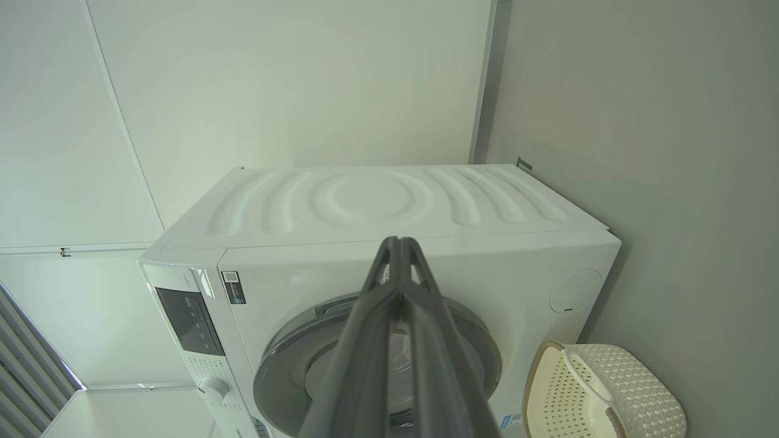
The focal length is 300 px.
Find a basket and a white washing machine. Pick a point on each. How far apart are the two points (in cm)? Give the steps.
Basket: at (596, 397), depth ≈ 41.0 cm
White washing machine: at (255, 268), depth ≈ 41.1 cm
Offset across the image ≈ 51.1 cm
Depth offset = 41.1 - 41.0 = 0.1 cm
Distance = √(offset across the image² + depth offset²) = √(51.1² + 0.1²) = 51.1 cm
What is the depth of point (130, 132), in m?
0.862
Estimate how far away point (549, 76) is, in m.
0.687
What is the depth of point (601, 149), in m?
0.544
